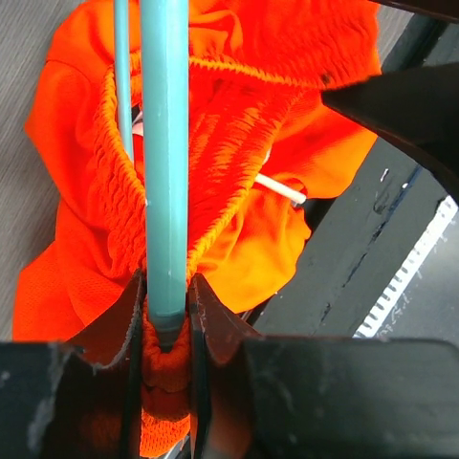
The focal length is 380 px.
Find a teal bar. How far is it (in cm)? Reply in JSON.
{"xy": [163, 18], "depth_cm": 7.5}
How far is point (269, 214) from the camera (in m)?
0.276
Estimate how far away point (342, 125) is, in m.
0.279
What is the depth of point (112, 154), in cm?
16.1
